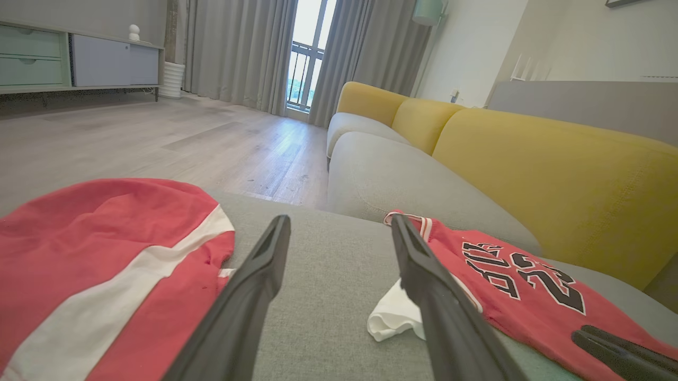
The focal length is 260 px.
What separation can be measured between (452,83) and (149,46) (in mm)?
2632

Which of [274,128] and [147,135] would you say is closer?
[147,135]

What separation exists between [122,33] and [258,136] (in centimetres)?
154.3

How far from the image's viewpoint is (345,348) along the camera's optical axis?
204mm

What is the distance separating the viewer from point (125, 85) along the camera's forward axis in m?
1.976

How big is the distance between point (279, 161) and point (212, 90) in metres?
2.350

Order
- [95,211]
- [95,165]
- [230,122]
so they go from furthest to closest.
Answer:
[230,122] → [95,165] → [95,211]

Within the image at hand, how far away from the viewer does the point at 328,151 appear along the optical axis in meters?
1.831

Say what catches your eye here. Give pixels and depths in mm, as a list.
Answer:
- shorts (106, 248): 205 mm

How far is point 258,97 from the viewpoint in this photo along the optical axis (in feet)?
11.254

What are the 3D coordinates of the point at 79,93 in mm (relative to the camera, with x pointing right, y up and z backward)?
(-2087, 873, -1983)

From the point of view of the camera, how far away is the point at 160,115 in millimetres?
2059

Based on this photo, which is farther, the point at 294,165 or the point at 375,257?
the point at 294,165

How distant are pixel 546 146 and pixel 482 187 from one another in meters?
0.286

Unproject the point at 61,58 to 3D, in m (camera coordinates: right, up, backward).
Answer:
(-1.639, 0.851, -1.427)

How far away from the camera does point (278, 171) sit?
1.593m

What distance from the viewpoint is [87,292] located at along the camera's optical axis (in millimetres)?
158

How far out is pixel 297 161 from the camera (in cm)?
188.0
